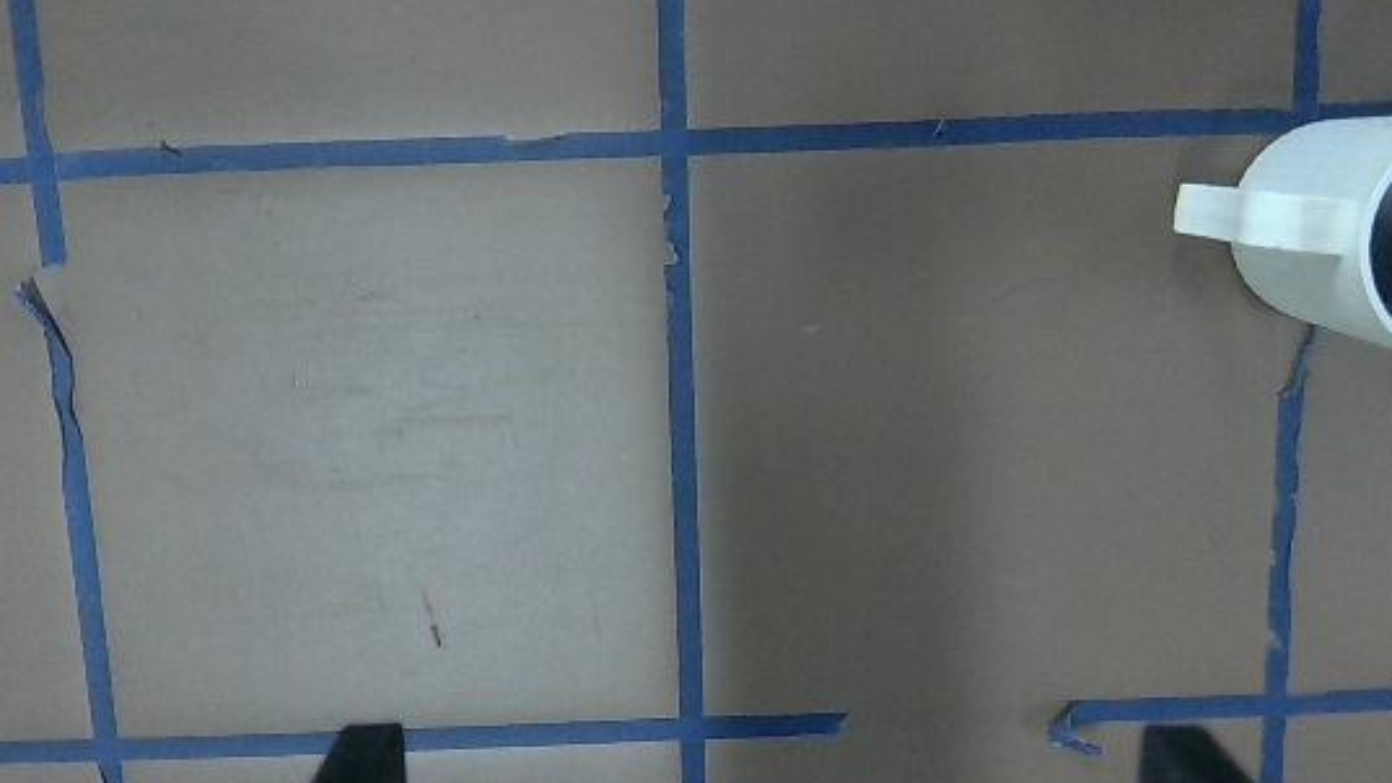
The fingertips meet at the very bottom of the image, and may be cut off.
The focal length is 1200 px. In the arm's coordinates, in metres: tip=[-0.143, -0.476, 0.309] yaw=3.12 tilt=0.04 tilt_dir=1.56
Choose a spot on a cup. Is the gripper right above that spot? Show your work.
Cup: pixel (1357, 226)
Where the gripper would land: (702, 352)
Error right in the picture ~ 0.199 m
Error up in the picture ~ 0.053 m
Picture right, in the arm's axes = (cos(yaw), sin(yaw)) = (cos(3.12), sin(3.12)) = (-1.000, 0.022)
Picture up, in the arm's axes = (-sin(yaw), cos(yaw)) = (-0.022, -1.000)
Move = error right * picture right + error up * picture up = 0.199 * (-1.000, 0.022) + 0.053 * (-0.022, -1.000) = (-0.200, -0.049) m
New position = tip + move = (-0.143, -0.476) + (-0.200, -0.049) = (-0.343, -0.525) m
Length of the move = sqrt((-0.200)**2 + (-0.049)**2) = 0.206 m
Lined up (within 0.02 m)? 0.206 >= 0.02, so no
